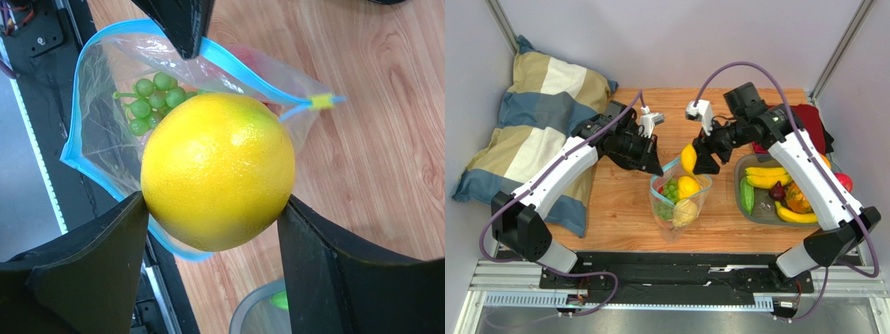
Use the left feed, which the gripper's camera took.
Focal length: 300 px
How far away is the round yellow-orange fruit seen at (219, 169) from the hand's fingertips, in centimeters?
4.1cm
